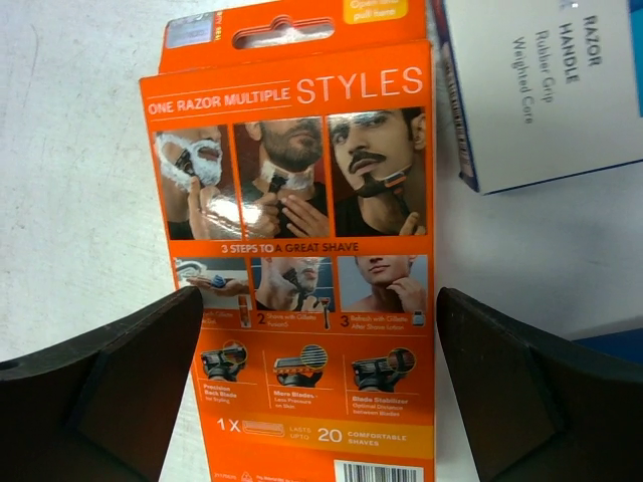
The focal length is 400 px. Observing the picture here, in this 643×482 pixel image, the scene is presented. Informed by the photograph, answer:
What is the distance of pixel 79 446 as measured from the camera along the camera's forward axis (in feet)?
0.25

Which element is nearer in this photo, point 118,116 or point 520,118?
point 520,118

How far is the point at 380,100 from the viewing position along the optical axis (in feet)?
0.38

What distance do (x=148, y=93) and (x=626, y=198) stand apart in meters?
0.17

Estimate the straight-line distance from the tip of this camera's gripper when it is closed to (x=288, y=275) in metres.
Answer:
0.01

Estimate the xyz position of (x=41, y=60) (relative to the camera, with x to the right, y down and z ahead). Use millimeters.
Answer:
(-120, -77, 168)

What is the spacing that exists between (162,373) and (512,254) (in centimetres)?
12.6

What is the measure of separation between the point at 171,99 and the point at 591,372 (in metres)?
0.14

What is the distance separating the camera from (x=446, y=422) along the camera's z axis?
17.2 centimetres

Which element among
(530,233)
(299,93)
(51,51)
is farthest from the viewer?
(51,51)

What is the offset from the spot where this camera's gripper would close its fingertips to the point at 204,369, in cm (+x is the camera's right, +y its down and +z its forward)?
(-4.3, 3.3, 0.8)

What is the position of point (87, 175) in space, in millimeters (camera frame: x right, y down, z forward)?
(-105, -29, 178)

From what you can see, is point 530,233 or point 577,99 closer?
point 577,99

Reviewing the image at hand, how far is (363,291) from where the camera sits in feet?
0.44

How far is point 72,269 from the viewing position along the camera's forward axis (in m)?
0.19

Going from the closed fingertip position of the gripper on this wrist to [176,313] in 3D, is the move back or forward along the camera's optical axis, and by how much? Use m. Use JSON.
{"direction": "back", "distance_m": 0.026}

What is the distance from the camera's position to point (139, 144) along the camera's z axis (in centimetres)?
16.9

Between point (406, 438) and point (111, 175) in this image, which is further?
point (111, 175)

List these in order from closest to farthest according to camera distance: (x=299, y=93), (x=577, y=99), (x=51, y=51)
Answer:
(x=577, y=99) → (x=299, y=93) → (x=51, y=51)

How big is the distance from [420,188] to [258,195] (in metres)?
0.05

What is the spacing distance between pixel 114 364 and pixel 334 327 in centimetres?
7.3

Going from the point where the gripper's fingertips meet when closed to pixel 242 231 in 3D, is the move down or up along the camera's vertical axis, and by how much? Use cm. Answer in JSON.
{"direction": "up", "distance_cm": 2.2}

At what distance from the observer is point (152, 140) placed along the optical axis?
137 millimetres

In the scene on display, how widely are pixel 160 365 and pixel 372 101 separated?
3.85 inches

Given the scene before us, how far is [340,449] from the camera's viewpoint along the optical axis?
0.502ft

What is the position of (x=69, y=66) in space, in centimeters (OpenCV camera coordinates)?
(-10.6, -7.4, 16.6)

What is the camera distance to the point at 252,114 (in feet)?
0.41
